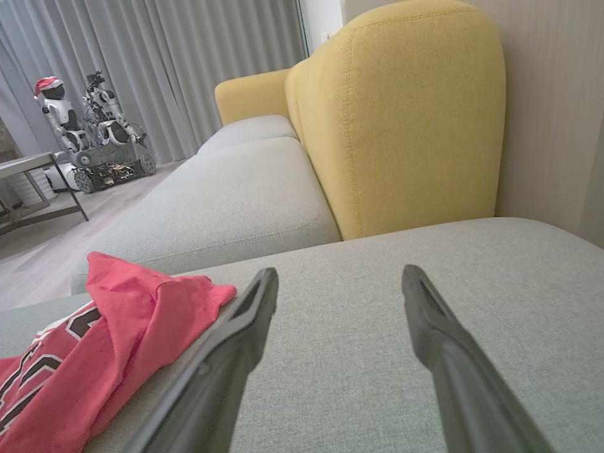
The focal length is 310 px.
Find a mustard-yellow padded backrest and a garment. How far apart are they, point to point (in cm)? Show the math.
Mustard-yellow padded backrest: at (398, 96), depth ≈ 48.3 cm
Garment: at (40, 400), depth ≈ 20.5 cm
Difference across the image ≈ 46.0 cm
Depth difference = 48.3 − 20.5 = 27.8 cm
Distance = √(difference across the image² + depth difference²) = √(46.0² + 27.8²) = 53.7 cm
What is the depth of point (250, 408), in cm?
23.2
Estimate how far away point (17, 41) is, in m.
2.79
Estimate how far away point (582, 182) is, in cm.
44.6
